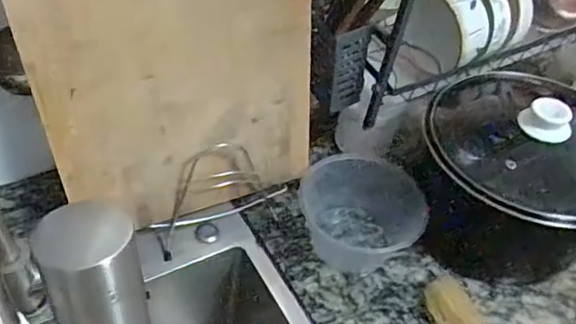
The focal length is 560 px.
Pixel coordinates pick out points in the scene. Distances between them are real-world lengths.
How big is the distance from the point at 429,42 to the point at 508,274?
0.29 metres

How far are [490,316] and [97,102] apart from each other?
0.47 metres

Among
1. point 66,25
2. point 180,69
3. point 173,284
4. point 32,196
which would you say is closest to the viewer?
point 66,25

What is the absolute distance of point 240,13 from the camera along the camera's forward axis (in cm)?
53.2

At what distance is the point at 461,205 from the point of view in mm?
670

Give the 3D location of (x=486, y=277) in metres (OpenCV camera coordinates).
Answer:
(0.226, 0.132, 0.661)

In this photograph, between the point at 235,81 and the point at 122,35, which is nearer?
the point at 122,35

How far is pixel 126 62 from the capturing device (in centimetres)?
49.6

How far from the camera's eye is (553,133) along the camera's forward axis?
0.60m

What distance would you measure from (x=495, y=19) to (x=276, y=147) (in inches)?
12.19

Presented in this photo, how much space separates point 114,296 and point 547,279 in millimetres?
523

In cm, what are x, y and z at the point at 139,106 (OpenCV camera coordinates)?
(-14.3, -5.3, 52.3)

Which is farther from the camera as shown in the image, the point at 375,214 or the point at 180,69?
the point at 375,214

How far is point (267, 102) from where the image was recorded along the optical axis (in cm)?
59.0

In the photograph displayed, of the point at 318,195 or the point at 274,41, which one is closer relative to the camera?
the point at 274,41

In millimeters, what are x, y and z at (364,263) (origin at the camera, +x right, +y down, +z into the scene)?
(87, 117, 652)

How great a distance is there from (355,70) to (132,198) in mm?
295

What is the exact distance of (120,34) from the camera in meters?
0.48

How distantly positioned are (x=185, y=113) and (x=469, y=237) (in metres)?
0.36

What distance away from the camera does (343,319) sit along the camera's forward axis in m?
0.62

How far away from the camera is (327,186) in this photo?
696mm

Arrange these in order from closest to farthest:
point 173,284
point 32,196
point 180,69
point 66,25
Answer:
point 66,25, point 180,69, point 32,196, point 173,284

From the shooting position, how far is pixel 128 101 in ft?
1.69
